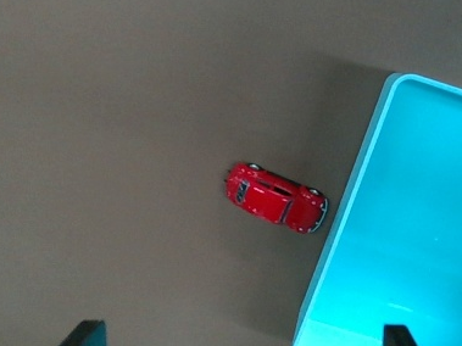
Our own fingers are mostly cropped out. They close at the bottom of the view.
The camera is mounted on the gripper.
[request] Compute the lateral displacement of the toy @ (277, 196) from the center of the fingertips. (Unit: centimetres)
[reply] Right 1.1cm
